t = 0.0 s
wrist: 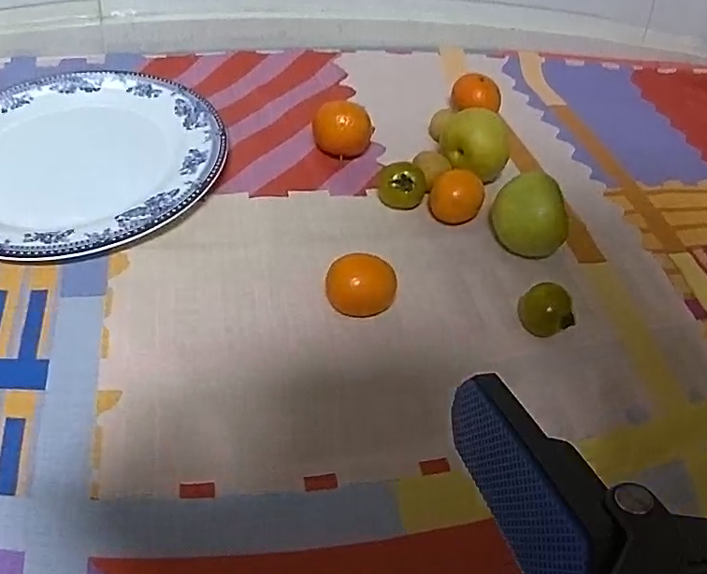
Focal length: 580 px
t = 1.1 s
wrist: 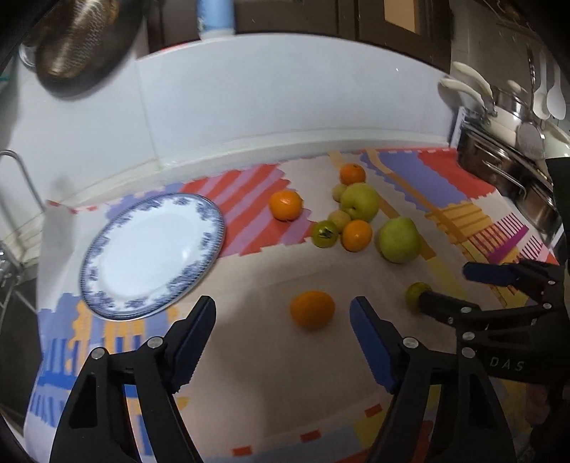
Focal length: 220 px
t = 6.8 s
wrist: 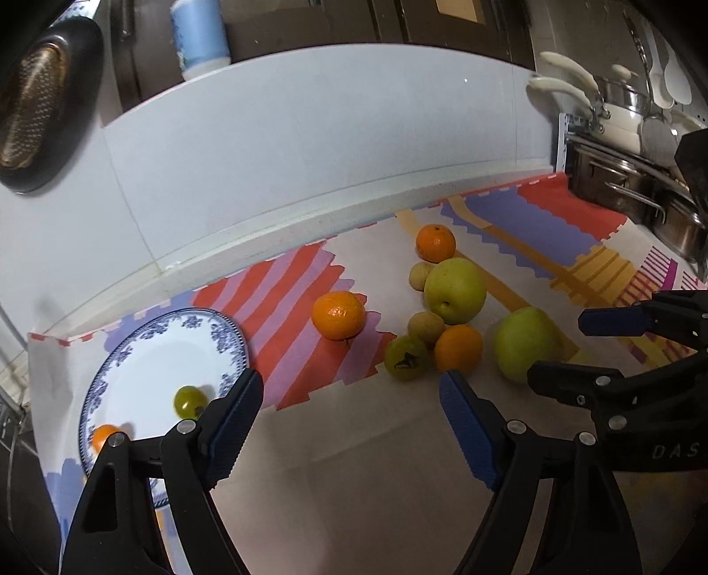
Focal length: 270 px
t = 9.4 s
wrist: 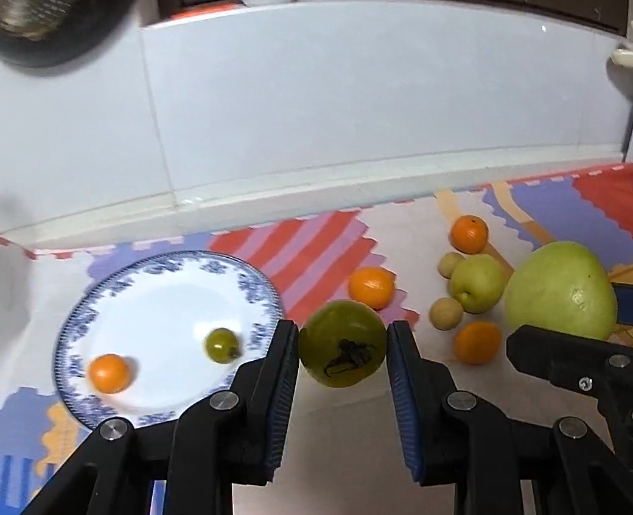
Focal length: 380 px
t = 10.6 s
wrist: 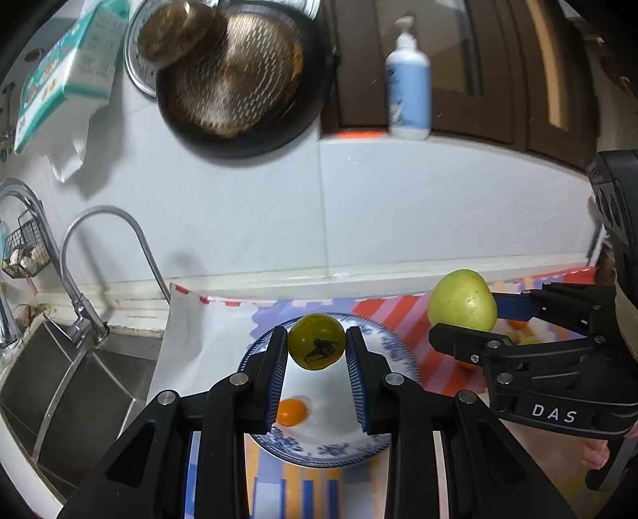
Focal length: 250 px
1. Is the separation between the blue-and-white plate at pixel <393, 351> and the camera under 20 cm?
No
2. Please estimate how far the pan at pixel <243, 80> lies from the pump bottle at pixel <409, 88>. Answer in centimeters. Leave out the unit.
20.2
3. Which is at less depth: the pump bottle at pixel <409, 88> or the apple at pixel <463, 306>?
apple
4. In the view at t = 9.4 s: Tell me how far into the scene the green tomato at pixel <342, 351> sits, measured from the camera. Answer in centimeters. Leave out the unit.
11.3
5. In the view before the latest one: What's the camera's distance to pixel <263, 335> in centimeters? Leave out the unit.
29.1
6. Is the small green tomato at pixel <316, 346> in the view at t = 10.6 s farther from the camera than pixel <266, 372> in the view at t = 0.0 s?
No
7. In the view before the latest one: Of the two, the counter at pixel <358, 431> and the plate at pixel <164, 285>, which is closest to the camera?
counter
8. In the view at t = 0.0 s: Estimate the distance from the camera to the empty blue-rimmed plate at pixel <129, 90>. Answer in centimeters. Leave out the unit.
39.8
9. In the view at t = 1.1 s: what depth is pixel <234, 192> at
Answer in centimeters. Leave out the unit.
32.2
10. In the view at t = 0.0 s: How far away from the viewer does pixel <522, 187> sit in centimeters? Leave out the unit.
32.1
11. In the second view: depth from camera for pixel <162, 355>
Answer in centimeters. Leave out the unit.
6.4
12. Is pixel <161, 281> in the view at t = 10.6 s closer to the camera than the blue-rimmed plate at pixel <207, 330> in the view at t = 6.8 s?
No
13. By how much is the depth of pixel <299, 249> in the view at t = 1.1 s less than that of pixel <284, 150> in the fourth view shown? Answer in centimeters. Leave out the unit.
16.0
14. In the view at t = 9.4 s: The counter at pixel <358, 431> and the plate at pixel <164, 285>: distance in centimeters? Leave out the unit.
23.5
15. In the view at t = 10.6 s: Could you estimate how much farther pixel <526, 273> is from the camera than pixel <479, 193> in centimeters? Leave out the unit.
6.0
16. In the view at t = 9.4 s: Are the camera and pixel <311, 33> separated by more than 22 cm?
Yes
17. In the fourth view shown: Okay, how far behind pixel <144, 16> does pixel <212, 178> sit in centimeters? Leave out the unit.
11.2
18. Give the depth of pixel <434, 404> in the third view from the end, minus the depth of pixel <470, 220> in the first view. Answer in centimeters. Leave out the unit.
-20.2
